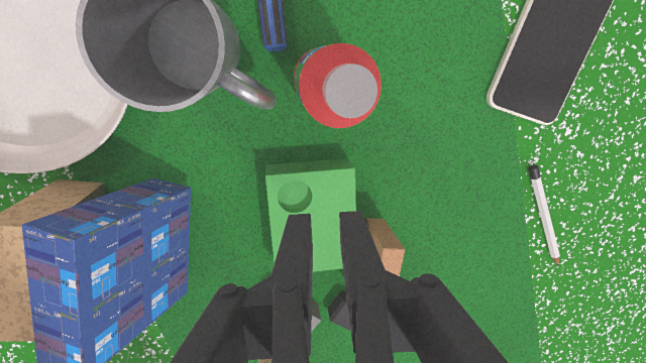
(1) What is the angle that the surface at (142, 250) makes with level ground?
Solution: 67°
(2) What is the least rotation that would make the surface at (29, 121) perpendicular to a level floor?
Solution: 90°
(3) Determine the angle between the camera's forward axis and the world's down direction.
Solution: 20°
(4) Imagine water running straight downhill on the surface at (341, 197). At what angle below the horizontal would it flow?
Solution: 0°
